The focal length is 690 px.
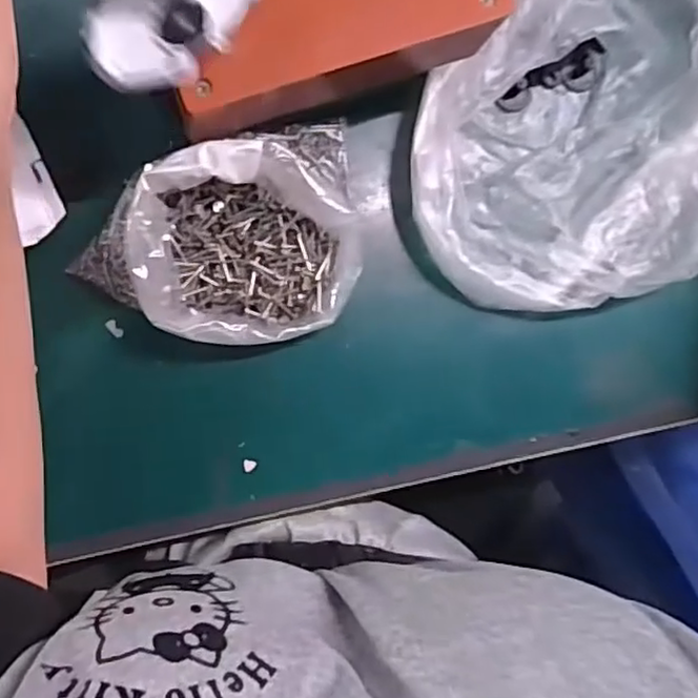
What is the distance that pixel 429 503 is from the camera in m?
0.569

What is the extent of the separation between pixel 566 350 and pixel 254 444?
171 millimetres

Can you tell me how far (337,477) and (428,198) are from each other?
5.99 inches

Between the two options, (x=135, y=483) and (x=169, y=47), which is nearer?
(x=169, y=47)

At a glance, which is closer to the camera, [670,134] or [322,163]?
[322,163]

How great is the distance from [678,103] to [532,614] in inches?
10.63

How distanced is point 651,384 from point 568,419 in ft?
0.160

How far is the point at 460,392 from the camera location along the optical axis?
1.263 feet

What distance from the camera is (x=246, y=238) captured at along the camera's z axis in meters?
0.349

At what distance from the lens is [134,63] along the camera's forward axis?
26.4 centimetres

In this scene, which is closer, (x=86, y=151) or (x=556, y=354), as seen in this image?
(x=86, y=151)

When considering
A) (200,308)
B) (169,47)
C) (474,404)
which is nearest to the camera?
(169,47)

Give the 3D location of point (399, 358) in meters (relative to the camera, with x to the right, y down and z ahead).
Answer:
(0.022, 0.005, 0.378)

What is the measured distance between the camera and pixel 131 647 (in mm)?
244

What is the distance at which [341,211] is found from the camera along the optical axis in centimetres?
34.1

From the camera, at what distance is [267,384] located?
0.368m

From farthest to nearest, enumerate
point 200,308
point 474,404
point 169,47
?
point 474,404, point 200,308, point 169,47

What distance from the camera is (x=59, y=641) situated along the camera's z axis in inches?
9.77

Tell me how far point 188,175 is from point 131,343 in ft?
0.322

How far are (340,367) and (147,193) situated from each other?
0.447 ft

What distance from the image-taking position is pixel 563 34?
1.225ft

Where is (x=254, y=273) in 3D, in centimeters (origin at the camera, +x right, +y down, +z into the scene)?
(-5.1, -3.9, 34.9)

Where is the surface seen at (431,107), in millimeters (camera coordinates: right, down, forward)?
(37, -122, 361)
